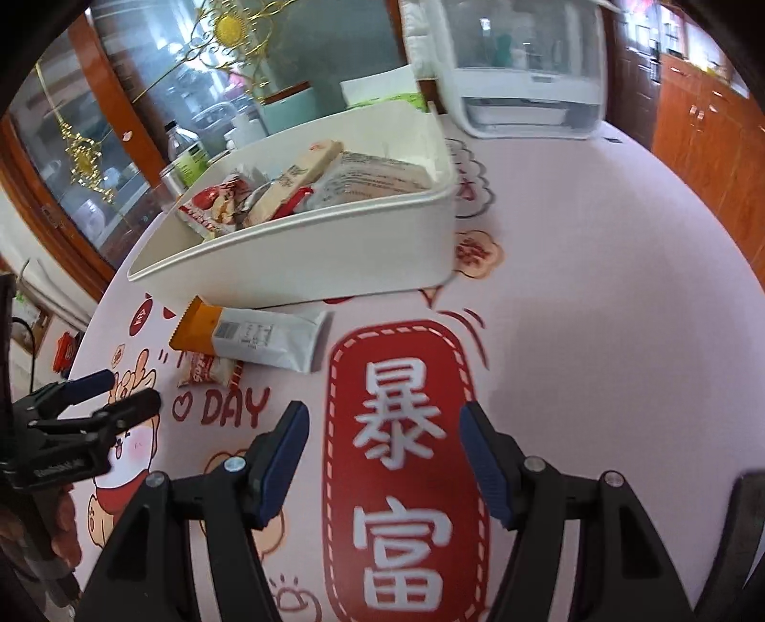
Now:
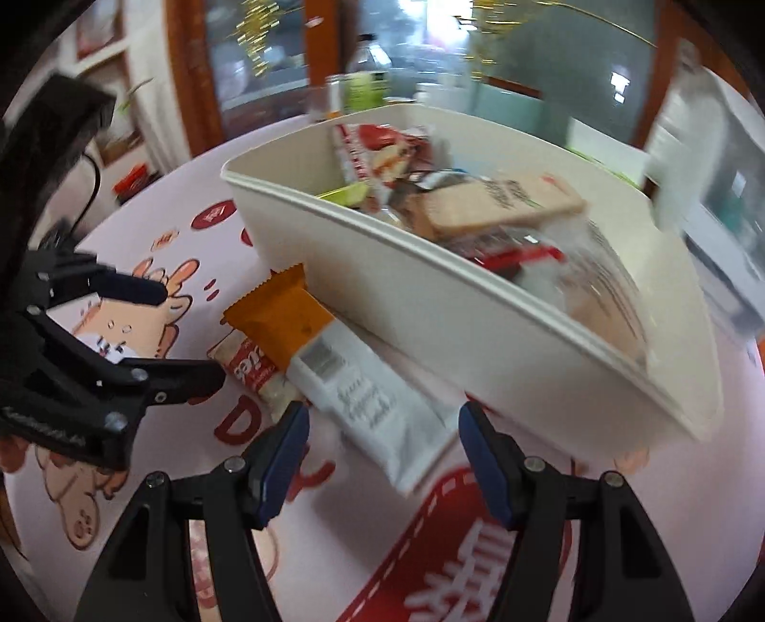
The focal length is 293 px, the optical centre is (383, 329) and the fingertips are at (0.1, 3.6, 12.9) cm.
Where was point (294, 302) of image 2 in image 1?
[201, 313]
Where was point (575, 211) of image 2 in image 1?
[336, 153]
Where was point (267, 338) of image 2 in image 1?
[198, 342]
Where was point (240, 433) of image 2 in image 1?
[214, 412]
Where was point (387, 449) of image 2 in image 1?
[282, 352]
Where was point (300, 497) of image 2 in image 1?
[259, 419]
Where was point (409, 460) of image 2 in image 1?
[301, 353]
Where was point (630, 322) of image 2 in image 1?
[393, 187]
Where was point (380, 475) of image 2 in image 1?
[293, 373]
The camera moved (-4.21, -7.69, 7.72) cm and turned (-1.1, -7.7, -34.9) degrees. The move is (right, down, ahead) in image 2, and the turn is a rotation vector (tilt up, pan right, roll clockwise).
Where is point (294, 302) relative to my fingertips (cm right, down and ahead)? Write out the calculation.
Same point in image 1: (201, 313)
Lens distortion: too large to triangulate
Depth by eye ≈ 14.1 cm
Right of the camera ≈ -4.5 cm
Down from the camera ≈ -1.4 cm
Offset = (right, down, depth) - fingertips = (-4.5, -1.4, 14.1) - (0.1, 3.6, 12.9) = (-4.6, -5.0, 1.2) cm
Between the fingers? no
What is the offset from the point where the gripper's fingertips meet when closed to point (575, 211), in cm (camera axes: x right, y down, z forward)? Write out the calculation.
Same point in image 1: (336, 153)
Lens distortion: too large to triangulate
Depth by eye ≈ 15.2 cm
Right of the camera ≈ 12.8 cm
Down from the camera ≈ -7.8 cm
Offset = (right, down, depth) - fingertips = (12.8, -7.8, 15.2) - (0.1, 3.6, 12.9) = (12.7, -11.4, 2.3) cm
Between the fingers? no
